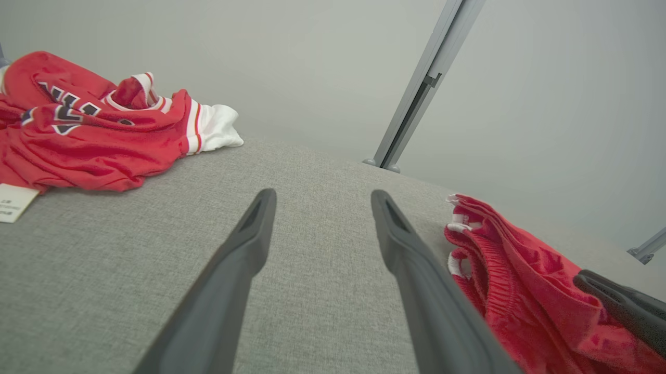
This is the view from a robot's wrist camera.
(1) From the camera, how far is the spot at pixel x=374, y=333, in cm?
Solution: 17.7
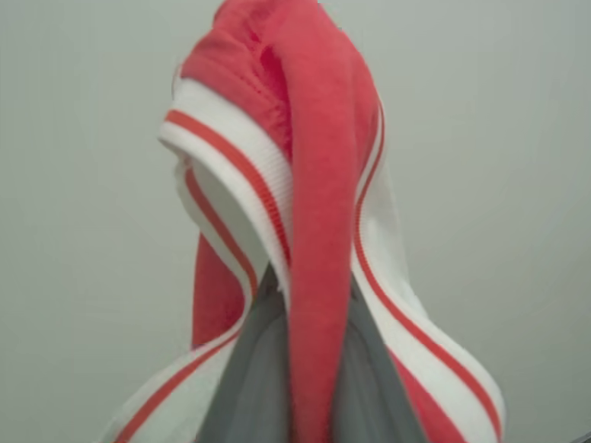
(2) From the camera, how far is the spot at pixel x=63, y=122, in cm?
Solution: 43.6
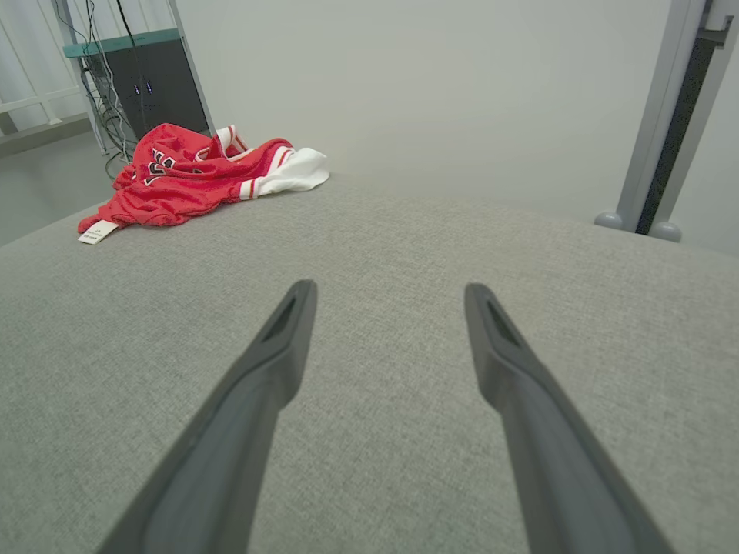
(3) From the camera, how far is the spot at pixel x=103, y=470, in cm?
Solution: 17.5
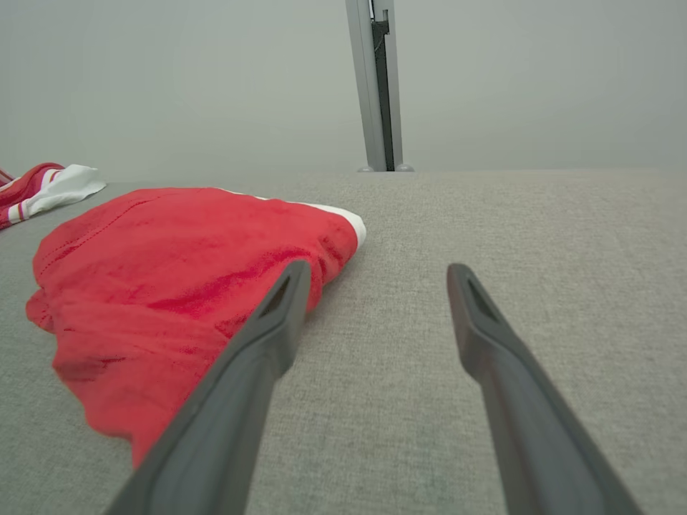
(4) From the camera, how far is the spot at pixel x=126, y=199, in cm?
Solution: 25.5
